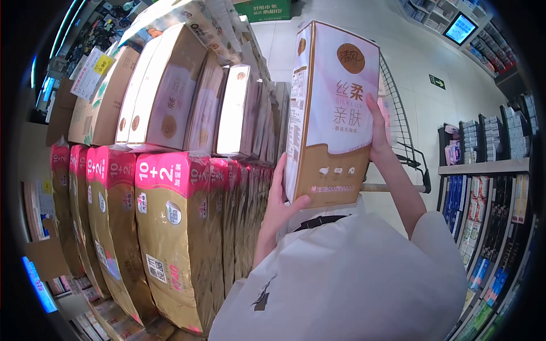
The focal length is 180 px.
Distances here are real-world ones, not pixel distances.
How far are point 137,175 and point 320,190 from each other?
1.500 ft

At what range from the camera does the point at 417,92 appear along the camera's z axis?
4.145 feet

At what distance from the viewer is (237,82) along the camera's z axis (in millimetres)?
580

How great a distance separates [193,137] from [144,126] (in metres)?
0.176

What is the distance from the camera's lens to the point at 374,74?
25.1 cm

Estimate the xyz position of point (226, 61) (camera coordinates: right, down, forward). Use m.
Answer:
(-0.199, -0.442, 0.567)

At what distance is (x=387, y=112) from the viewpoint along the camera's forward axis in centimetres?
72.2

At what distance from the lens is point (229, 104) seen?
1.906 ft

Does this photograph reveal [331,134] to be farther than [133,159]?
No

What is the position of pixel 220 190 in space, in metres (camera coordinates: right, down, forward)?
(-0.168, 0.050, 0.498)

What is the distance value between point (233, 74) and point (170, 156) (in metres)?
0.426

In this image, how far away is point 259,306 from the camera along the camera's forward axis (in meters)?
0.227

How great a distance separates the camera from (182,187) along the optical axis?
1.098 ft

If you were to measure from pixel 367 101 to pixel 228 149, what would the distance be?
46.3 centimetres

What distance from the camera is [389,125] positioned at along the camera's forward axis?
2.375 ft

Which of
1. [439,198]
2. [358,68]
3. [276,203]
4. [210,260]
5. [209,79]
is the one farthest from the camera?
[439,198]

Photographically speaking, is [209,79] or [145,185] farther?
[209,79]

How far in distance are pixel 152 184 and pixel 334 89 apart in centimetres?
43.8

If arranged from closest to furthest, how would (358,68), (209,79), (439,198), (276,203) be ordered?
(358,68)
(276,203)
(209,79)
(439,198)

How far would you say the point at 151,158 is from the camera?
0.349 metres

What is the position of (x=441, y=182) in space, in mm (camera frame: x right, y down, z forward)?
(1657, 88, 1164)

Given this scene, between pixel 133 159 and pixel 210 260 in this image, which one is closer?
pixel 133 159

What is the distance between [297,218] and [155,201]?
37.6 cm
